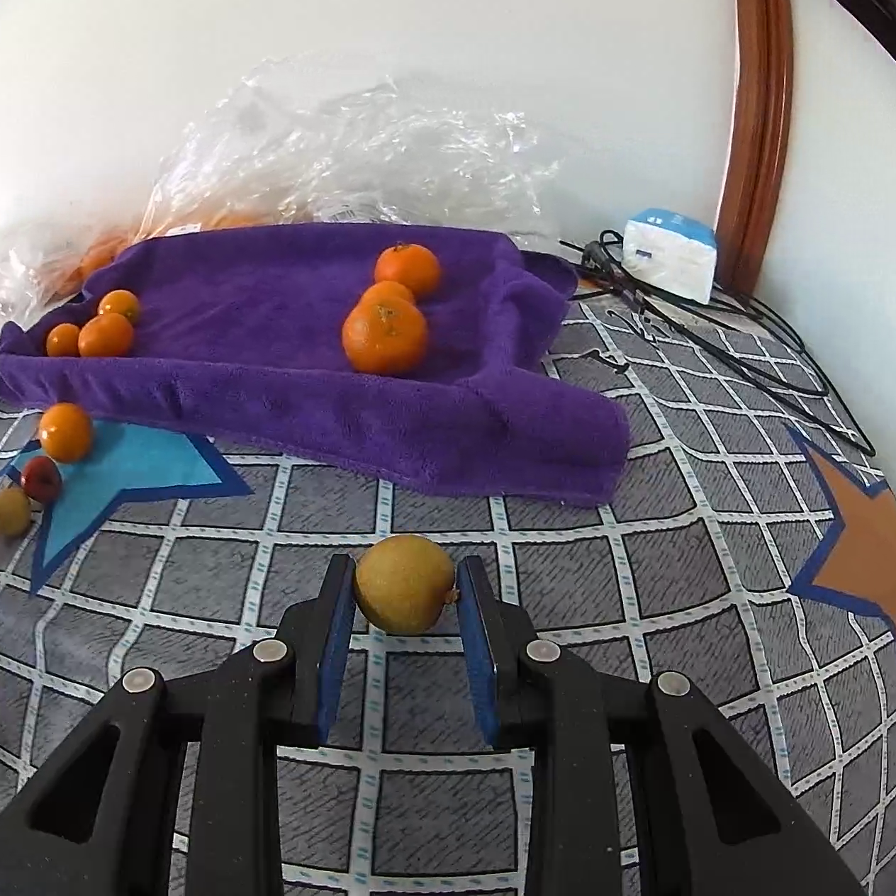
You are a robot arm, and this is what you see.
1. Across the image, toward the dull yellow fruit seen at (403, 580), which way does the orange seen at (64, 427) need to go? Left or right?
right
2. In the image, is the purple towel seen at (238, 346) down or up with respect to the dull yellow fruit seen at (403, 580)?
up
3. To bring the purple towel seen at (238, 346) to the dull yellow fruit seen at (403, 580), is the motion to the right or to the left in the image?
right
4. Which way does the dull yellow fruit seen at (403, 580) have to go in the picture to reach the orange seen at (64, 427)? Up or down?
up
